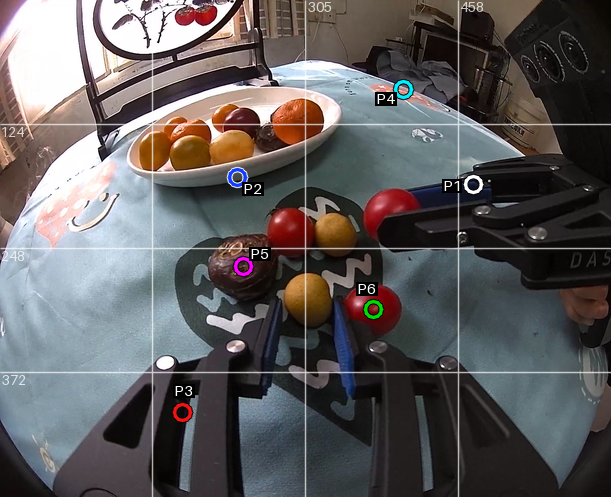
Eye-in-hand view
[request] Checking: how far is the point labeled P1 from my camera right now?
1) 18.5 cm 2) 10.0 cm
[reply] 2) 10.0 cm
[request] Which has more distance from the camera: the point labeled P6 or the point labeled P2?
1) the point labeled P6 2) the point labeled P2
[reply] 2) the point labeled P2
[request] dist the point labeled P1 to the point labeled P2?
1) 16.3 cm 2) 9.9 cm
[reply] 1) 16.3 cm
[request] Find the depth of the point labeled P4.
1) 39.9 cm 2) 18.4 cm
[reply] 1) 39.9 cm
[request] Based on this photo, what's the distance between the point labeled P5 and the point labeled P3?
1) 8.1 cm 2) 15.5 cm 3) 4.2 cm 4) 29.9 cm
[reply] 1) 8.1 cm
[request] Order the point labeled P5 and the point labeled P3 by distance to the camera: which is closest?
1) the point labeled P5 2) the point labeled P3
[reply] 2) the point labeled P3
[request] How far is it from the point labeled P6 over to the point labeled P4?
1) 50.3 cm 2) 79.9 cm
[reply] 1) 50.3 cm
